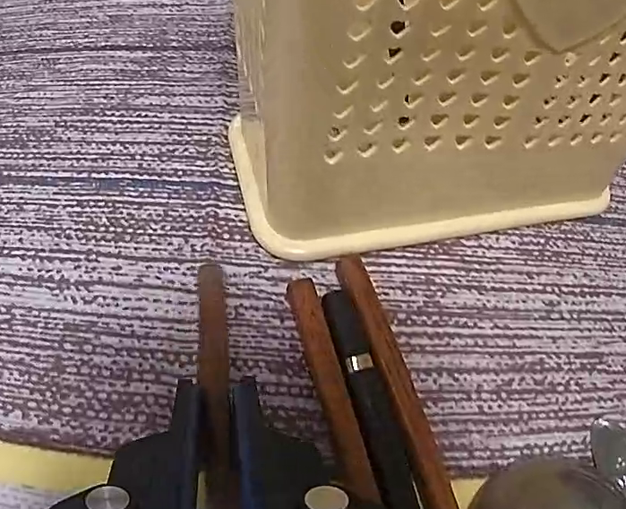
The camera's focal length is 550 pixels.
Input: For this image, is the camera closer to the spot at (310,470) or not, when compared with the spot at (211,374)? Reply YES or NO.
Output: YES.
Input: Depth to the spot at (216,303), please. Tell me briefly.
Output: Approximately 0.143 m.
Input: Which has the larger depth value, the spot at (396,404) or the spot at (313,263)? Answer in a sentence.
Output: The spot at (313,263) is the farther one.
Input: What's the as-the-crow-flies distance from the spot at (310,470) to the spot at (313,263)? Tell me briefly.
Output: roughly 0.077 m
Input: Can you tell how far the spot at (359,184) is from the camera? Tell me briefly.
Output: Maybe 0.139 m.
